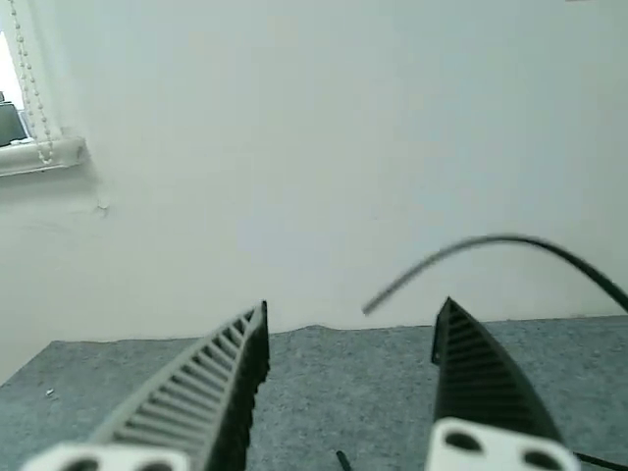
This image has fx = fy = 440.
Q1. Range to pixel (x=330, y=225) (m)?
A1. 0.508

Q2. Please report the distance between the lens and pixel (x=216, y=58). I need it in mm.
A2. 469

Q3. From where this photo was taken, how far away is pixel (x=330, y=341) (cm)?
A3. 52.1

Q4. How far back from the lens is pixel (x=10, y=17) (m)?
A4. 0.472

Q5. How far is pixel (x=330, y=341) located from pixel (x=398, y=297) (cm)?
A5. 9.6

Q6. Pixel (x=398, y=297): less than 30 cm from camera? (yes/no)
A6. No

